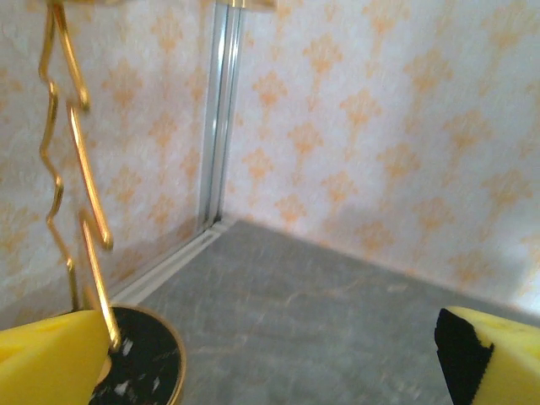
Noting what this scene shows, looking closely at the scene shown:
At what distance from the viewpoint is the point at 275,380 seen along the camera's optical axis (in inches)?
12.07

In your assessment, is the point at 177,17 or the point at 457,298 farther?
the point at 457,298

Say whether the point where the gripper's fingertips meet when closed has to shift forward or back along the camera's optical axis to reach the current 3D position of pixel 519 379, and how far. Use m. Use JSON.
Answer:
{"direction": "back", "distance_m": 0.031}

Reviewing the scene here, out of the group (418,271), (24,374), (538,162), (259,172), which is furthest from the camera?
(259,172)

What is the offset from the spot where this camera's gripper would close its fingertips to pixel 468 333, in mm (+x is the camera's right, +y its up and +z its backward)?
(47, 4, 16)

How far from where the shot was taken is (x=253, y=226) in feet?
1.88

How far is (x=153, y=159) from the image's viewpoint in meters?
0.46

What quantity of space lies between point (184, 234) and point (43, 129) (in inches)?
12.45

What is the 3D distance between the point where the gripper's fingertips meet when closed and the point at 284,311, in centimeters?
31.5

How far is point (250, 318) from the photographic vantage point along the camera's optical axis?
0.38m

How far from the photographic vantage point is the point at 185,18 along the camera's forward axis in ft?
1.41

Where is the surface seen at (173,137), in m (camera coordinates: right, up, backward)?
(-0.135, 0.097, -0.484)

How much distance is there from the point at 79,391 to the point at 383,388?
311mm

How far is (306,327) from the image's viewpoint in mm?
374

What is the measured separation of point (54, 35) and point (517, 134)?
1.711ft

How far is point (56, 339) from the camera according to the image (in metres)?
0.08

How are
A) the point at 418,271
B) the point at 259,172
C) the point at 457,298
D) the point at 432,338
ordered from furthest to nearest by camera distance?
the point at 259,172 → the point at 418,271 → the point at 457,298 → the point at 432,338

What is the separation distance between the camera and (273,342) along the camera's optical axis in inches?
13.68

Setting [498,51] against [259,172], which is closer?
[498,51]

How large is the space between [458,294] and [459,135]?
8.99 inches

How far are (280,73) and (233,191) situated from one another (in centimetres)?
21.8

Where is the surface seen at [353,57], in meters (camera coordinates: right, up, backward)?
(0.122, 0.204, -0.462)

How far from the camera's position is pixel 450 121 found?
438mm

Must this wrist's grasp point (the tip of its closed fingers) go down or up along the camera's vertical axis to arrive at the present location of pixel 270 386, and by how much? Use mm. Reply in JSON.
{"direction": "down", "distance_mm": 132}

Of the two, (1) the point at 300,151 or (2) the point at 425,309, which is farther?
(1) the point at 300,151

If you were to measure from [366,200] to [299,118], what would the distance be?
0.17m

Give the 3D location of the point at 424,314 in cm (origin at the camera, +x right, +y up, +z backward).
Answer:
(20.6, -14.3, -42.6)
